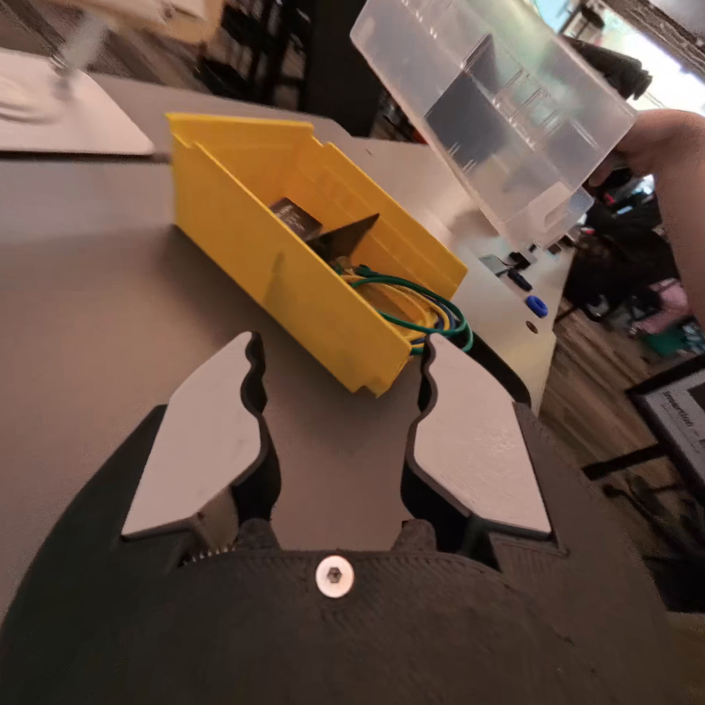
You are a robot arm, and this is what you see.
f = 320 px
Report the depth value at the spot at (503, 530). Give it in inches.
2.4 inches
whats closer to the camera the spot at (51, 65) or the spot at (582, 521)
the spot at (582, 521)
Where along the depth axis is the spot at (272, 234), counting from the camera? Give it in inches.
10.5 inches
please estimate depth for the spot at (116, 92)
Give it in inches.
16.2 inches
distance camera the spot at (648, 211)
Give it in inches.
63.1 inches
distance from camera to the spot at (490, 612)? Give it in inches.
1.8 inches
